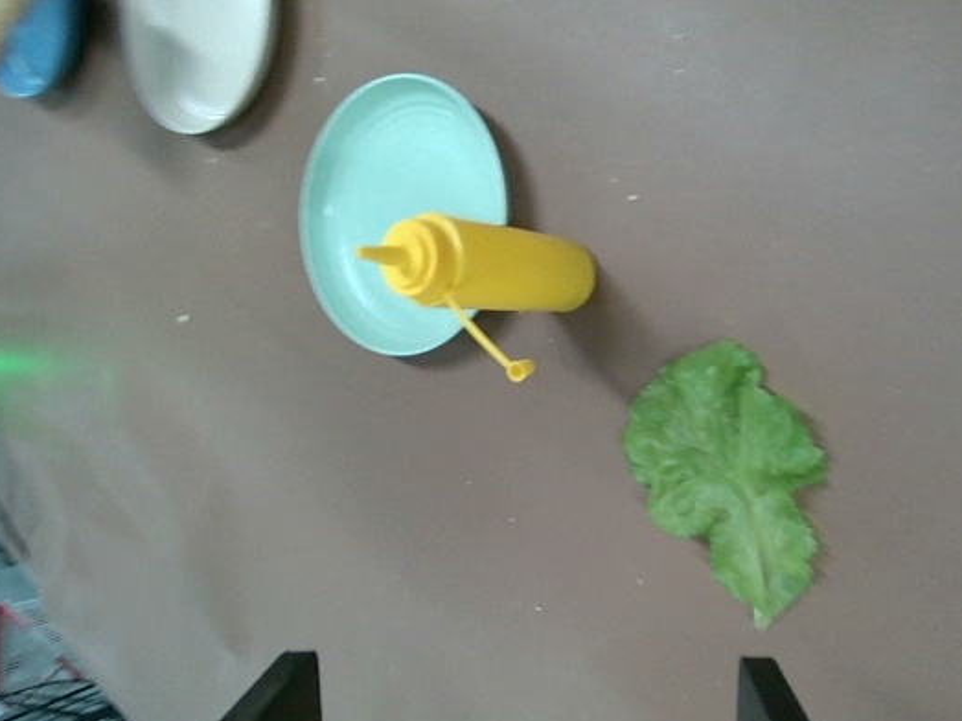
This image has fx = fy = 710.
Would light from a torch held at the yellow squeeze bottle at pixel x=440, y=262 have to travel right or left across the picture to reach the green lettuce leaf at pixel x=721, y=451? right
The arm nudges the yellow squeeze bottle at pixel x=440, y=262 directly toward the green lettuce leaf at pixel x=721, y=451. In which image direction does the yellow squeeze bottle at pixel x=440, y=262 move, right or left? right
